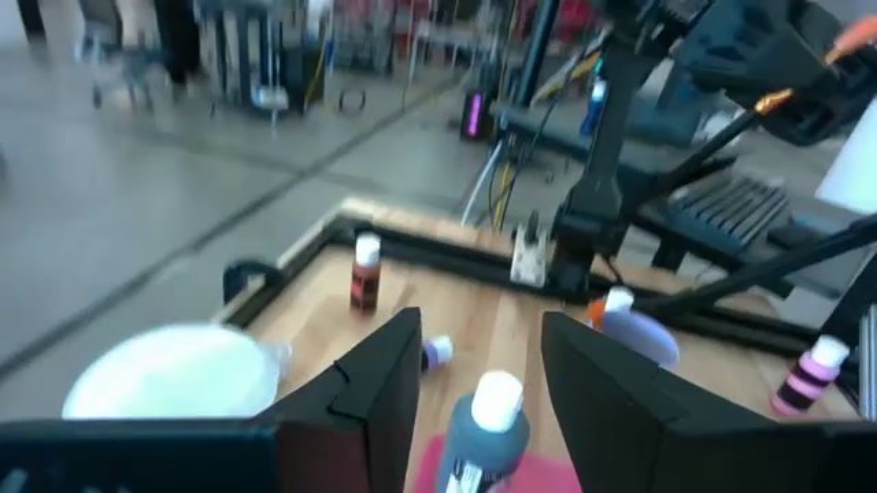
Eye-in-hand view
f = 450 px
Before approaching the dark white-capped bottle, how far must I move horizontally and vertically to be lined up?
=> right: 1.8 centimetres / down: 12.3 centimetres
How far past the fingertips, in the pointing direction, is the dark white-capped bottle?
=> 11.0 centimetres
